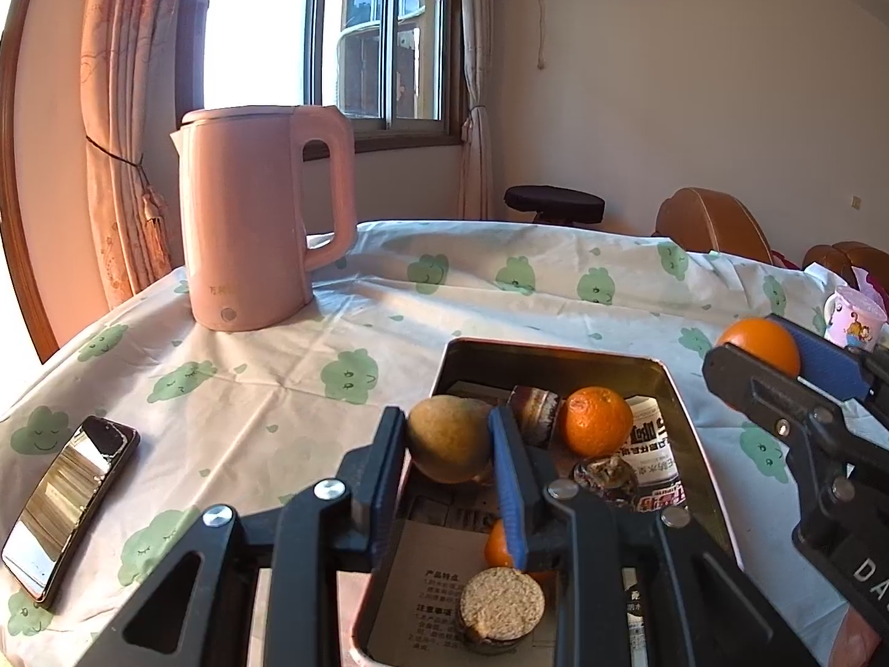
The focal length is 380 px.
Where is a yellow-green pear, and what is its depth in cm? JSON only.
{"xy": [447, 439], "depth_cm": 10.4}
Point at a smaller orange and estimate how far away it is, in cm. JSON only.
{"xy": [598, 420], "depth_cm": 19.6}
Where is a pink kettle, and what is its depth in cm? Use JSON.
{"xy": [260, 223], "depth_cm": 30.8}
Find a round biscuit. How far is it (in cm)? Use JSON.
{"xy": [501, 609], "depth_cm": 10.8}
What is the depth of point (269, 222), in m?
0.314
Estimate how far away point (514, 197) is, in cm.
201.5
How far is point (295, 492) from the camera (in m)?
0.181
